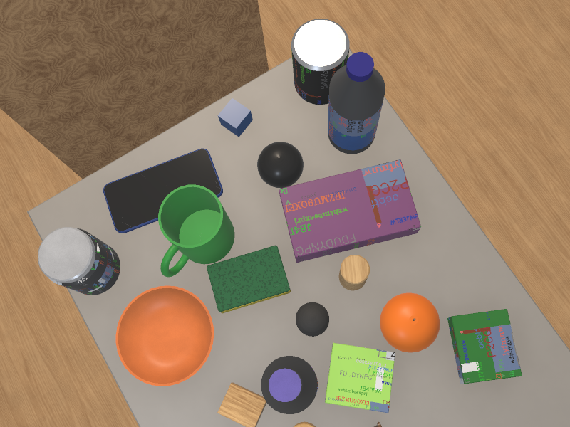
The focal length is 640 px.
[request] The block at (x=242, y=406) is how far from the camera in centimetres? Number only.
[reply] 78.0
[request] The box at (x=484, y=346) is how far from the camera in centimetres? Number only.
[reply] 78.1
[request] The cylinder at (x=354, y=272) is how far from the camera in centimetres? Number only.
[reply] 77.8
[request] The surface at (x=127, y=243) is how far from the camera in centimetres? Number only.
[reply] 86.5
